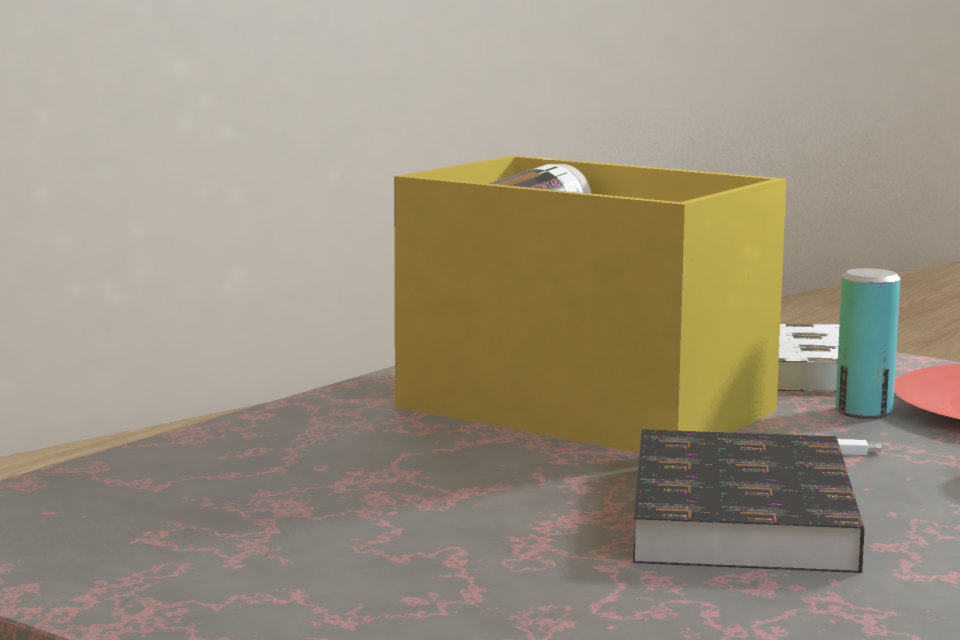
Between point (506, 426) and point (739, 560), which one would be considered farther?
point (506, 426)

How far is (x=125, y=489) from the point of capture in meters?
1.439

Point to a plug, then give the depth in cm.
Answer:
[857, 447], 154.4 cm

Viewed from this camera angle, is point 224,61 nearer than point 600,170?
No

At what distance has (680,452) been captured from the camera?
56.36 inches

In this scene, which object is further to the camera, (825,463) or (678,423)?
(678,423)

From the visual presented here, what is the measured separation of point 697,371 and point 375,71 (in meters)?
2.738

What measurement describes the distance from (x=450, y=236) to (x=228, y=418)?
0.872ft

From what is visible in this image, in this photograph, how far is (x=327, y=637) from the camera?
1.138 meters

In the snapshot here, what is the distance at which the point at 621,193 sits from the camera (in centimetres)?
173.6

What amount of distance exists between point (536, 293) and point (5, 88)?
224.4cm

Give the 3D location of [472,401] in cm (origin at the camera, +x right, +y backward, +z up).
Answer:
(-0.7, -164.1, -7.5)

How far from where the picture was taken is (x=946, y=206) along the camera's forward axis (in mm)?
5876

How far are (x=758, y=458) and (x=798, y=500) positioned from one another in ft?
0.355

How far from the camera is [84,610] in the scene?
46.50 inches

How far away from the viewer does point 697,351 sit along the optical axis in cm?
153.7

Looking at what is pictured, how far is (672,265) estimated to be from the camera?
59.06 inches

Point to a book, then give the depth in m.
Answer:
(746, 502), 1.306 m

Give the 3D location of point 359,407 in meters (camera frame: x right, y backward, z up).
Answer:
(-0.114, -1.693, -0.083)
